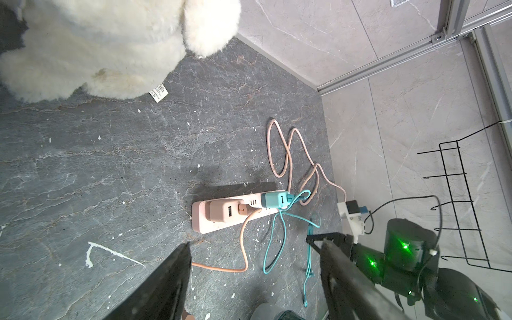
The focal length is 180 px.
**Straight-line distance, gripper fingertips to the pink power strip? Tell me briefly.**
7.5 inches away.

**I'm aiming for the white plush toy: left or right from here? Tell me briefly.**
Easy: left.

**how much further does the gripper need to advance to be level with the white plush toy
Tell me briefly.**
5.2 inches more.

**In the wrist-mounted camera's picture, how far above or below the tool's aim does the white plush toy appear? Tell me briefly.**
Move 3.6 inches up.

